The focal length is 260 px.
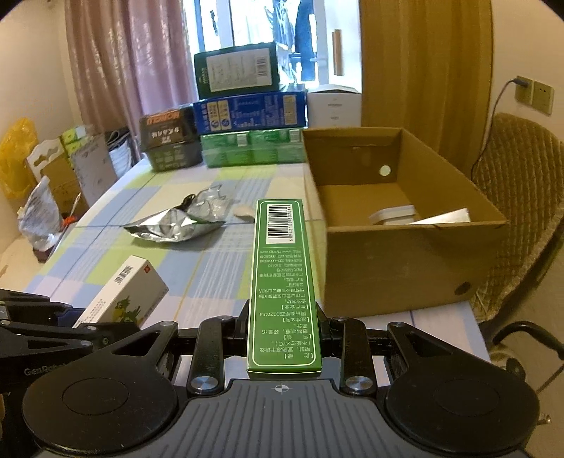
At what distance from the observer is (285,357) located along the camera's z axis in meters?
0.088

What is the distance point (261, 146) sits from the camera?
2.047ft

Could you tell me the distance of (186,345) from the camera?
0.083 metres

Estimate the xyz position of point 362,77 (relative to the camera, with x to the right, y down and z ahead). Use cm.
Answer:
(24.2, -49.6, 65.0)

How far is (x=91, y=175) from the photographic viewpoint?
111.6 cm

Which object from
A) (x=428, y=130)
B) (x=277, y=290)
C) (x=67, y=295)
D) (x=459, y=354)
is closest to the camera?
(x=459, y=354)

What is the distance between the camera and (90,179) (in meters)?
1.102

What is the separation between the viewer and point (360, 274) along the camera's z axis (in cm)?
24.8

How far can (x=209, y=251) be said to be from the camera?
41.8 centimetres

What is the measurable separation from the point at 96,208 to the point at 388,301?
0.709 m

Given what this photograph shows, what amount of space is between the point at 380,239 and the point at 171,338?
19.1cm

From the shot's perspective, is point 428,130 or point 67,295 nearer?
point 67,295

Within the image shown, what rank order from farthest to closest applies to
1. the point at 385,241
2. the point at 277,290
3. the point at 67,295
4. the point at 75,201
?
the point at 75,201 > the point at 67,295 > the point at 385,241 > the point at 277,290

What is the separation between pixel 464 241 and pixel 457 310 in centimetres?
11.4

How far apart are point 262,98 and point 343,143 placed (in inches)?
9.10

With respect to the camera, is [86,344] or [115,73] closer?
[86,344]

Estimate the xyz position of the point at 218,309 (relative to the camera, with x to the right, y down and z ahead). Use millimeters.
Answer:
(-81, 84, 324)

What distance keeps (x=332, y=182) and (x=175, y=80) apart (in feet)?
4.732

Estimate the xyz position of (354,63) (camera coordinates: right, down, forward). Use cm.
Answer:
(24.3, -59.5, 69.8)

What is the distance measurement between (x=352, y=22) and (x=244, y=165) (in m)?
0.606

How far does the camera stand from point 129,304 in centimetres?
17.7

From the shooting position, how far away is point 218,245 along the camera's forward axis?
1.403 ft

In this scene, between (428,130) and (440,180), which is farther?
(428,130)
